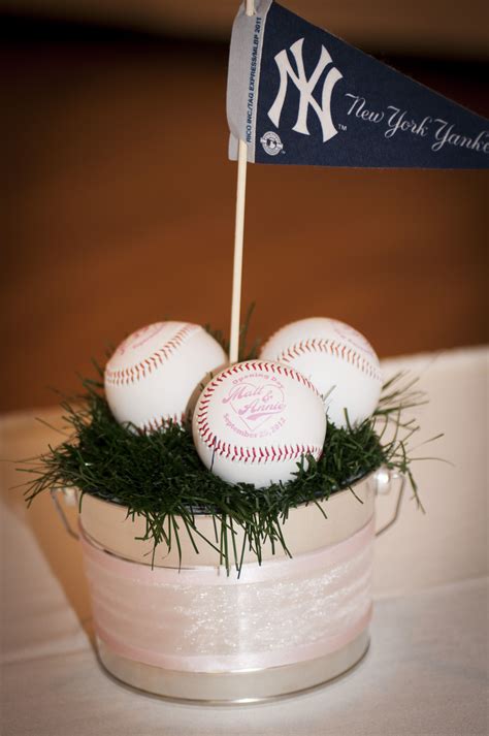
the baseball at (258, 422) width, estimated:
0.07 metres.
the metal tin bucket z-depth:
0.78 metres.
